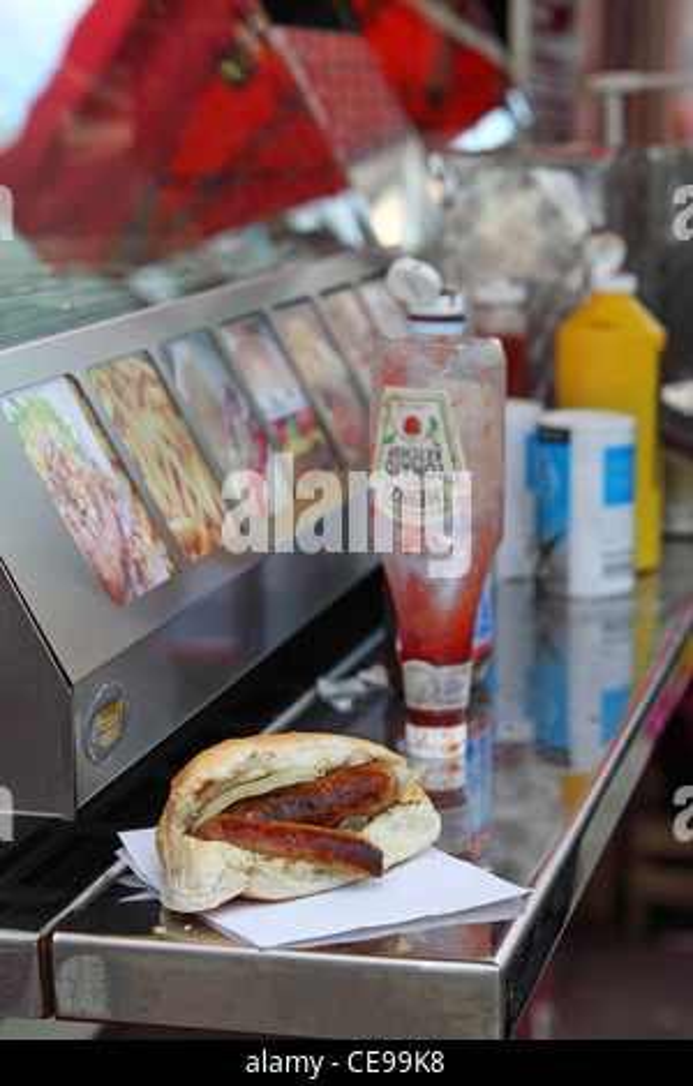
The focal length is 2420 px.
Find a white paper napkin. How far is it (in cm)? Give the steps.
Pixel: (349, 904)
Edges: (142, 881), (520, 904)
Span in the image = √((520 - 142)² + (904 - 881)²) = 379 px
Physical span ≈ 18.7 cm
Distance = focal length · physical span / span in the image = 2420 · 18.7 / 379 = 119.4 cm
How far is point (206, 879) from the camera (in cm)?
116.5
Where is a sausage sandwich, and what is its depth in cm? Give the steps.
Pixel: (287, 819)
Edges: (158, 844), (426, 796)
Span in the image = √((426 - 158)² + (844 - 796)²) = 272 px
Physical span ≈ 13.5 cm
Distance = focal length · physical span / span in the image = 2420 · 13.5 / 272 = 120.1 cm
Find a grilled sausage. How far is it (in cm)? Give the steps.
Pixel: (296, 842)
Edges: (199, 826), (382, 860)
Span in the image = √((382 - 199)² + (860 - 826)²) = 186 px
Physical span ≈ 9.1 cm
Distance = focal length · physical span / span in the image = 2420 · 9.1 / 186 = 118.4 cm
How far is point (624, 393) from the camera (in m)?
1.789
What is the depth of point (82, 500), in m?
1.265
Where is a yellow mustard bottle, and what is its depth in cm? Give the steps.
Pixel: (620, 384)
Edges: (597, 280), (657, 567)
Span in the image = √((657 - 597)² + (567 - 280)²) = 293 px
Physical span ≈ 21.6 cm
Distance = focal length · physical span / span in the image = 2420 · 21.6 / 293 = 178.4 cm
